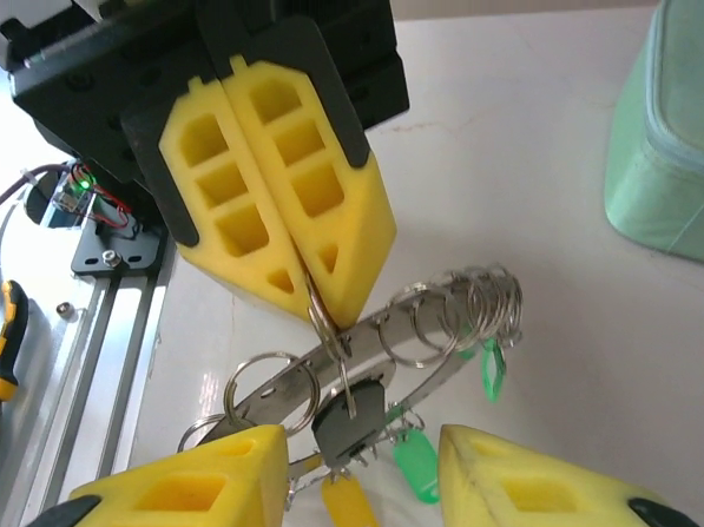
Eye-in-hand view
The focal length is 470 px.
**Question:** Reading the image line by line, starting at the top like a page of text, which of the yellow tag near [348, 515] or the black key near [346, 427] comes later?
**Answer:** The yellow tag

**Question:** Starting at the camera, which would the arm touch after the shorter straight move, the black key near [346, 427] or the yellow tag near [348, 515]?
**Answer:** The black key

